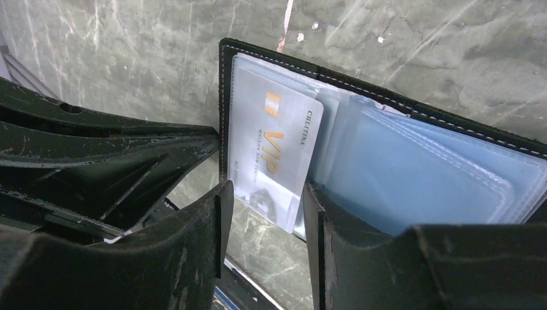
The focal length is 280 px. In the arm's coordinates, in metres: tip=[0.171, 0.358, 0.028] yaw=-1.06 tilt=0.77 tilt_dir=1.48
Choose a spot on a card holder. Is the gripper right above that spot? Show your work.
Card holder: at (418, 168)
Going straight down, the gripper lands at: (278, 181)
Gap right in the image: about 0.066 m
Gap up in the image: about 0.030 m
Image right, in the arm's axes = (cos(yaw), sin(yaw)) = (cos(-1.06), sin(-1.06)) = (0.489, -0.872)
Image up, in the arm's axes = (-sin(yaw), cos(yaw)) = (0.872, 0.489)
Move = gap right * image right + gap up * image up = 0.066 * (0.489, -0.872) + 0.030 * (0.872, 0.489) = (0.058, -0.043) m
Target = tip + move = (0.171, 0.358) + (0.058, -0.043) = (0.229, 0.315) m
Length of the move = sqrt(0.058^2 + (-0.043)^2) = 0.072 m
Lined up (within 0.02 m)? 0.072 >= 0.02, so no
